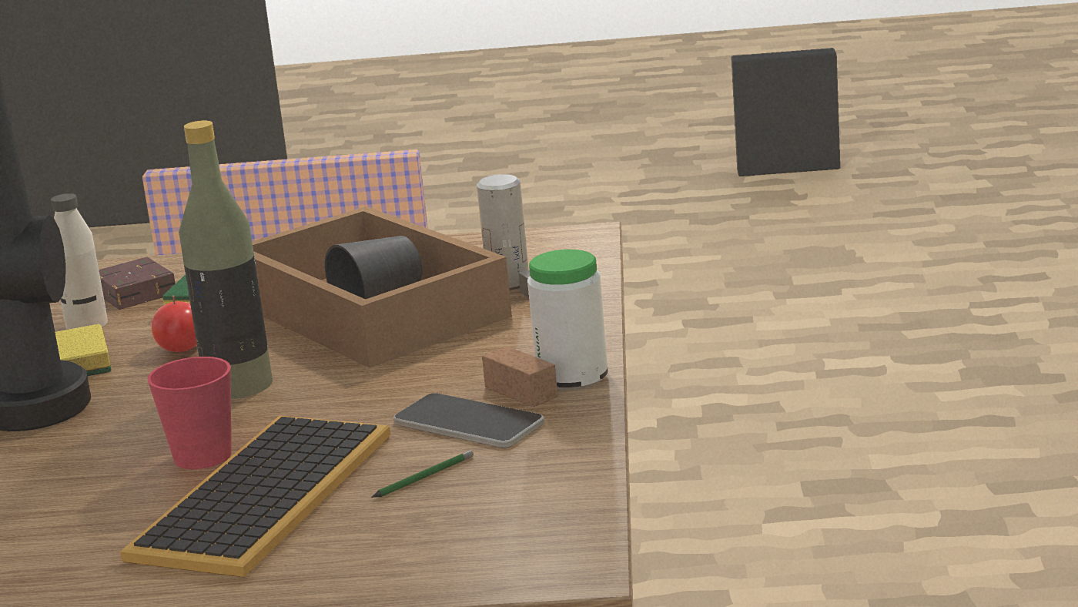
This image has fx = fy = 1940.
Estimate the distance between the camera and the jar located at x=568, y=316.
2.03 m

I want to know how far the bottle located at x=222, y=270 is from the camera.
2.07 m

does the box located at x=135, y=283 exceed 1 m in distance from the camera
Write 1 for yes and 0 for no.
1

